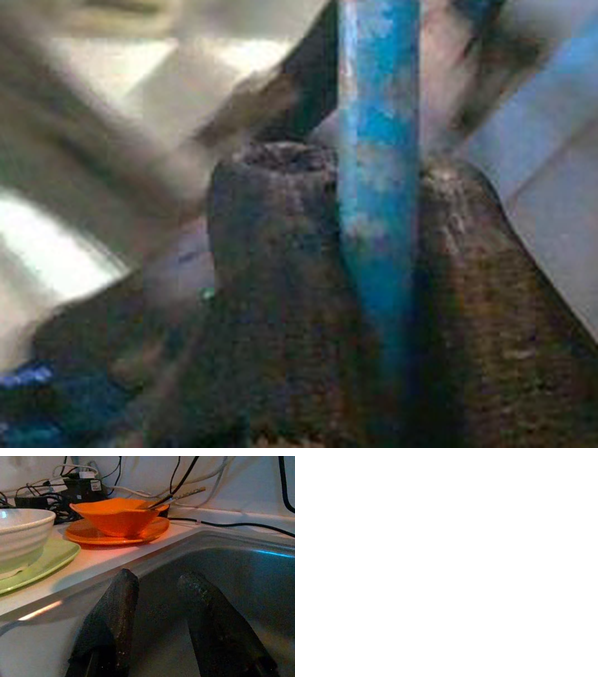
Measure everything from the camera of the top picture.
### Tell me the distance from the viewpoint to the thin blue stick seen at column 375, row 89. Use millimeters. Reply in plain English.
It's about 80 millimeters away.

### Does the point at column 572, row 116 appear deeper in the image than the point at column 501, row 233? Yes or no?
Yes.

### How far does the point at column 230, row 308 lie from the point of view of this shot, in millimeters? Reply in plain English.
72 millimeters or so.

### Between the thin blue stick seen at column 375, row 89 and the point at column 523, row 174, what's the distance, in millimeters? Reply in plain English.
My estimate is 383 millimeters.

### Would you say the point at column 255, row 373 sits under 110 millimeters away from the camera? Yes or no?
Yes.

